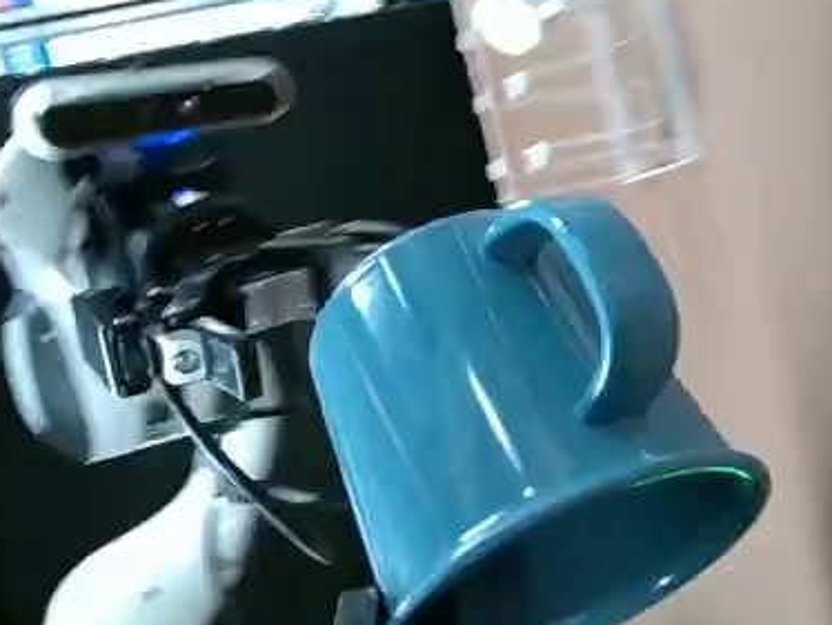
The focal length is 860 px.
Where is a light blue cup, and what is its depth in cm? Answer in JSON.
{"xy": [541, 481], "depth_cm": 13.1}
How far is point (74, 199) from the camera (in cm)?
31.3
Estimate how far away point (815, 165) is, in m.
0.673
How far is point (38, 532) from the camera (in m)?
1.267
